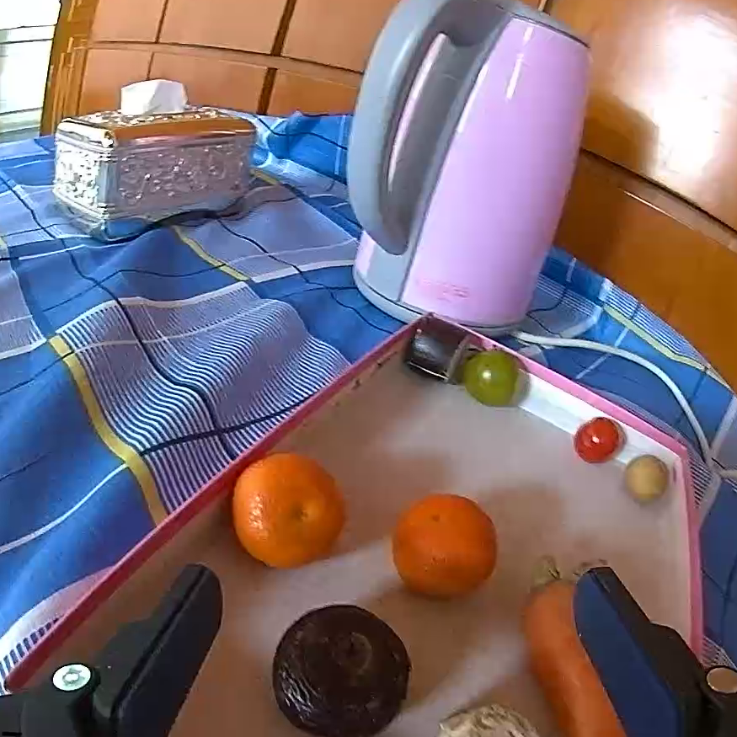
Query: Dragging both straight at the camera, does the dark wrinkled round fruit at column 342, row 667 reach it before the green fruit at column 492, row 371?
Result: yes
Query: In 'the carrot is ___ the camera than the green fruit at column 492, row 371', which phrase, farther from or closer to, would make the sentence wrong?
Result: farther from
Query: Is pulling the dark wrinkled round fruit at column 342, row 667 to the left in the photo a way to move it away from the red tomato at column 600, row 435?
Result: yes
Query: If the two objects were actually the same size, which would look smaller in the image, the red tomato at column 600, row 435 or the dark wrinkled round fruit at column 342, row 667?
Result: the red tomato
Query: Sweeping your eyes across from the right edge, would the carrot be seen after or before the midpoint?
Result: before
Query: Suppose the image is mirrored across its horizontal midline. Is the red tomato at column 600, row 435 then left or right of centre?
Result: right
